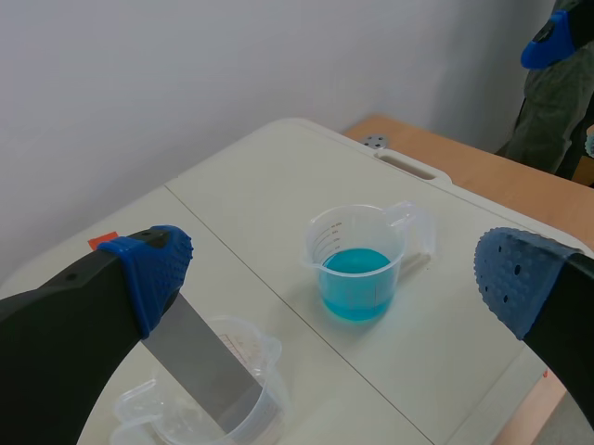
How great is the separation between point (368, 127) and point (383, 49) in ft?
0.679

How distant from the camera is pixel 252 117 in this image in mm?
817

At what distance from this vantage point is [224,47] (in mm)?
700

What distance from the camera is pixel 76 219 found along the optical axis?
0.671 m

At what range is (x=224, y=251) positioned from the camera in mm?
472

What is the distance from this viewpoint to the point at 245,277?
0.435 meters

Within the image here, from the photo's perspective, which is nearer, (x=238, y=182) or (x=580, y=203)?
(x=238, y=182)

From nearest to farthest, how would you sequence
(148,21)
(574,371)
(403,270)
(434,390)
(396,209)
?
1. (574,371)
2. (434,390)
3. (396,209)
4. (403,270)
5. (148,21)

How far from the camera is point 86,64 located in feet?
1.876

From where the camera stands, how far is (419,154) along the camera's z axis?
918mm

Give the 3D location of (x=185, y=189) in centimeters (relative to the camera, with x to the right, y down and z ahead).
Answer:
(-18.4, -6.5, 58.5)

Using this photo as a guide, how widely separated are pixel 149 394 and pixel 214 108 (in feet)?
2.005

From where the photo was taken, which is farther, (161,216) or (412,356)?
(161,216)

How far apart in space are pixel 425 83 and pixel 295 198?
88.5 cm

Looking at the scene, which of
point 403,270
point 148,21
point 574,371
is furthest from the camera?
point 148,21

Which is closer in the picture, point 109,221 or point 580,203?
point 109,221

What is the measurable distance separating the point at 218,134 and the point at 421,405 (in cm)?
65.5

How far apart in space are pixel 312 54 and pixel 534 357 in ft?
2.487

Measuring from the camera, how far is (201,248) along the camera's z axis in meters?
0.483

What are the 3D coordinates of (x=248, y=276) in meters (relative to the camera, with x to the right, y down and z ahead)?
(-0.062, 0.056, 0.435)

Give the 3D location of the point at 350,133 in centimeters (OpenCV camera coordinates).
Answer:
(14.4, -27.9, 104.9)

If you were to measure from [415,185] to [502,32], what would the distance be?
4.060ft

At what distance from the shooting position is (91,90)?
1.946ft
